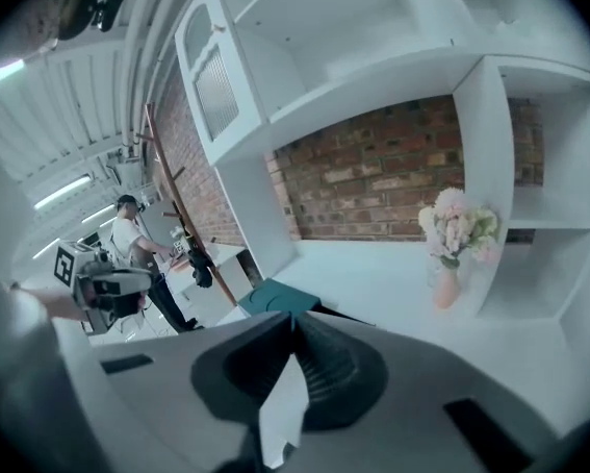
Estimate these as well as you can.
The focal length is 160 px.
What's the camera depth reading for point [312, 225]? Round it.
77 cm
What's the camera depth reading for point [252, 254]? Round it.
62 cm
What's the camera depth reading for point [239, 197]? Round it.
56 cm
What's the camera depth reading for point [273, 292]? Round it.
49 cm
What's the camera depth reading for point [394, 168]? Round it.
45 cm
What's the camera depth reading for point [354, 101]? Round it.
27 cm
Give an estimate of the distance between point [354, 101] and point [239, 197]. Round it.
47 cm
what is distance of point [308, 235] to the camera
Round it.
82 cm
